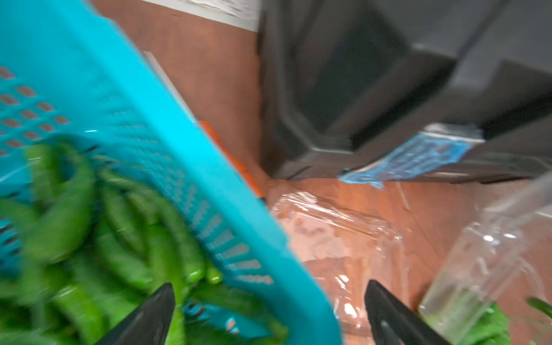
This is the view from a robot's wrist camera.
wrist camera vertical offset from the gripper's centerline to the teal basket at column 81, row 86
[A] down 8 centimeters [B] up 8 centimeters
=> B
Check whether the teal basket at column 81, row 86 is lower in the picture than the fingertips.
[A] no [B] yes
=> A
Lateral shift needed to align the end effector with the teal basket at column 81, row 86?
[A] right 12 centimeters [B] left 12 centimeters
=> B
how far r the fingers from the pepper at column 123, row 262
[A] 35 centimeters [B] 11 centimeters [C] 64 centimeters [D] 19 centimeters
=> B
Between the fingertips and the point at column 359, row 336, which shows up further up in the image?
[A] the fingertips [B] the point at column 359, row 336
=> A
